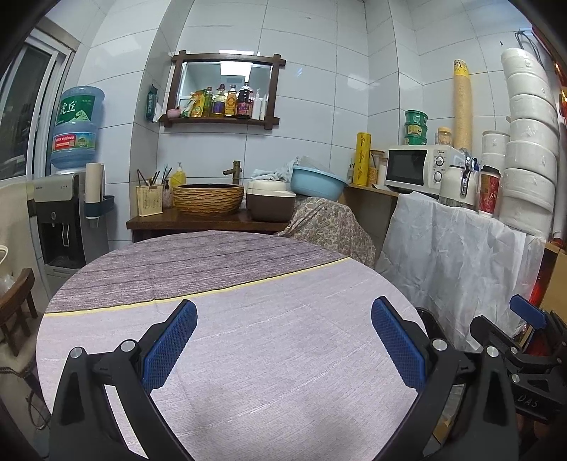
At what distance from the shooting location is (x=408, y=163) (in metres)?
0.970

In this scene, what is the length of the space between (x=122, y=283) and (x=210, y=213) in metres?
0.660

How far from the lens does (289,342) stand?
0.955ft

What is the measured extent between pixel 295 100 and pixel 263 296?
53.67 inches

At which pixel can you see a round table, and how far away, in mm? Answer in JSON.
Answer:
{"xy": [269, 318], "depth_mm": 341}

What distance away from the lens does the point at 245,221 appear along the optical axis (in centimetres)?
98.4

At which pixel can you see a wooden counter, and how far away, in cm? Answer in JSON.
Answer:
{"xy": [209, 221], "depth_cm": 92.9}

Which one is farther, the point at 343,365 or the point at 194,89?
the point at 194,89

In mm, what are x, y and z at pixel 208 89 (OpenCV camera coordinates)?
(-474, -916, 1061)

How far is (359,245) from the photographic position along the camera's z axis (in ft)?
3.818

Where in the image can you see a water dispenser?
[67, 212]

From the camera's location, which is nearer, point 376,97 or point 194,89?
point 194,89

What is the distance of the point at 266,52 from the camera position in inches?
43.76

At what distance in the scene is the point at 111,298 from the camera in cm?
30.0

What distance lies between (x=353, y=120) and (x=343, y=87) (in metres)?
0.270

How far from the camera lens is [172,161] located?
3.968 feet

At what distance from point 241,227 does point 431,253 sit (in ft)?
2.673

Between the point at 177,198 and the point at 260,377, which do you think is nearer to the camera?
the point at 260,377

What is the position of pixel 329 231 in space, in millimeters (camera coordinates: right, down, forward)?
(220, -30, 1074)

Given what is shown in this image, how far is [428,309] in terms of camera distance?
67.7cm
